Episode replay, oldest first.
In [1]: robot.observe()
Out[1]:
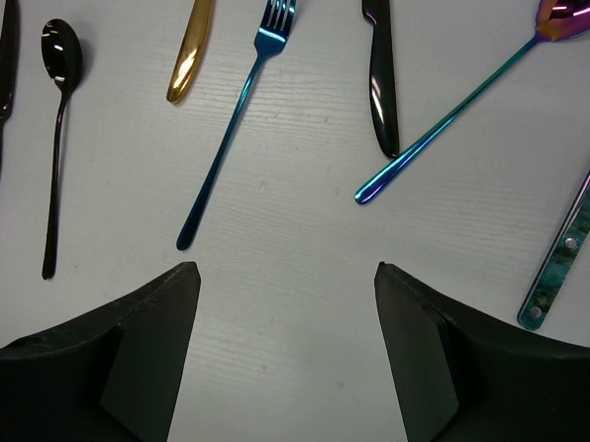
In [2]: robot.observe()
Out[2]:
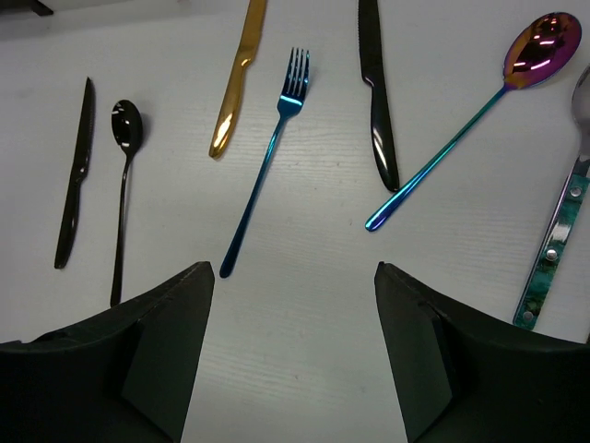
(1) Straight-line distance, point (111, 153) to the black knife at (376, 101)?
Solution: 278 mm.
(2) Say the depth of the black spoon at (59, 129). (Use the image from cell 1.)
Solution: 313 mm.
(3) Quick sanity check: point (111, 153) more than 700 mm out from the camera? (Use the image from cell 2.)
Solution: No.
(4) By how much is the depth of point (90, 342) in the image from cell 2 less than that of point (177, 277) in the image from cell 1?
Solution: 56 mm.
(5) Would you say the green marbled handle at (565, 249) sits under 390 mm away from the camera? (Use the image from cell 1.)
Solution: Yes.
